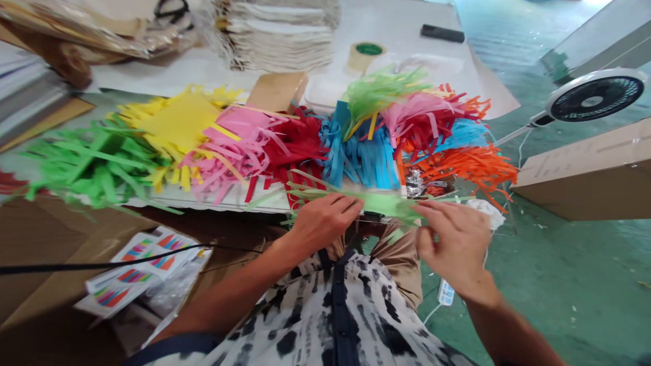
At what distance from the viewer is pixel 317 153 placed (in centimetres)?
34.5

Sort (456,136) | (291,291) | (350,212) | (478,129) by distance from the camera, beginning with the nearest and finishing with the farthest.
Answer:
(350,212) < (478,129) < (456,136) < (291,291)

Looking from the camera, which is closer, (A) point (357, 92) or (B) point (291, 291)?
(A) point (357, 92)

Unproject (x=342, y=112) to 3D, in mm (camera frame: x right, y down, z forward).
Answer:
(37, -190, 345)

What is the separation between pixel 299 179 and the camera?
34.7 centimetres

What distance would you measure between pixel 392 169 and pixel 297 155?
204 mm

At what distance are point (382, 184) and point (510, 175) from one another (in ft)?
0.885

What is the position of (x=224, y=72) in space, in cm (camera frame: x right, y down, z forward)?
(-27.4, -40.1, 50.9)

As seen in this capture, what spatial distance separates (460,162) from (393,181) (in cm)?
15.5

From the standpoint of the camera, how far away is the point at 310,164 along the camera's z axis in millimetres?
356

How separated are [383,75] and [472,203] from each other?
0.370m

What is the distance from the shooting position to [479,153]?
1.076 ft

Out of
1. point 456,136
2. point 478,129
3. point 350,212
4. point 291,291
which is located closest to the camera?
point 350,212

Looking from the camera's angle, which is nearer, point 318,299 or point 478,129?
point 478,129

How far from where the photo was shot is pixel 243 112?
1.184ft

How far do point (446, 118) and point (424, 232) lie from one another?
296 mm

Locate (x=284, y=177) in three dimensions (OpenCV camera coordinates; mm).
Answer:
(-78, -13, 342)

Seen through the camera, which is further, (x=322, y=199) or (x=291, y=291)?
(x=291, y=291)

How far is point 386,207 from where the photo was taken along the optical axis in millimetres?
314

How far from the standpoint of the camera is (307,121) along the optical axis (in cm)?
36.0

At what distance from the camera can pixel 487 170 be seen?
0.320 meters

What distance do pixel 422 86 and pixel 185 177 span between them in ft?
1.657

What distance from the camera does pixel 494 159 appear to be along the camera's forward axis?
31.9cm
